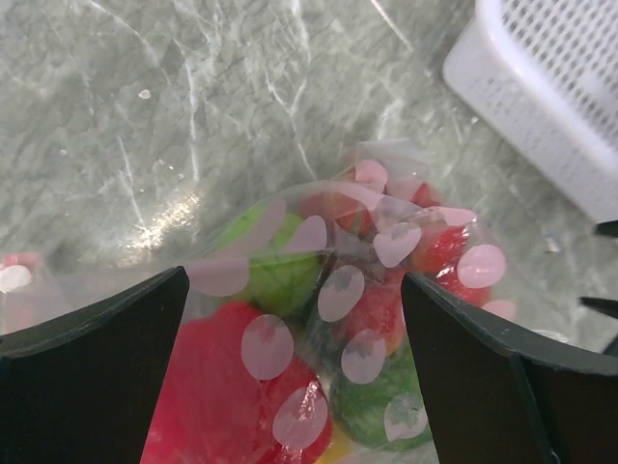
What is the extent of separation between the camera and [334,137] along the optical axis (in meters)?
0.286

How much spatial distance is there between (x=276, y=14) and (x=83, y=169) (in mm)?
173

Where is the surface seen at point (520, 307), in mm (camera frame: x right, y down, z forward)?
(190, 65, 334)

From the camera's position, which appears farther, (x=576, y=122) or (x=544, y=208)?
(x=544, y=208)

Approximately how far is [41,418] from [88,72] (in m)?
0.242

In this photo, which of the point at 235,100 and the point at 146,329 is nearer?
the point at 146,329

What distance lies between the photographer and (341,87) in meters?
0.286

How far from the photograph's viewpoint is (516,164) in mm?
326

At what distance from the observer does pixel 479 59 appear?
0.833 ft

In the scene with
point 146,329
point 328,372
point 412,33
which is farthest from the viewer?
point 412,33

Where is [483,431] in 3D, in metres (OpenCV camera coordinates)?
(0.038, 0.043, 0.081)

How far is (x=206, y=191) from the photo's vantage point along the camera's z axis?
0.265m

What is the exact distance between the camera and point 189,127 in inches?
10.28

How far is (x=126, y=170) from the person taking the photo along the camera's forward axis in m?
0.253

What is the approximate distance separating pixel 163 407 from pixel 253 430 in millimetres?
42

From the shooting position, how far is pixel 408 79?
29.8 cm

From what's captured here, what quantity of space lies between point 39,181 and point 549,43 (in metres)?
0.416
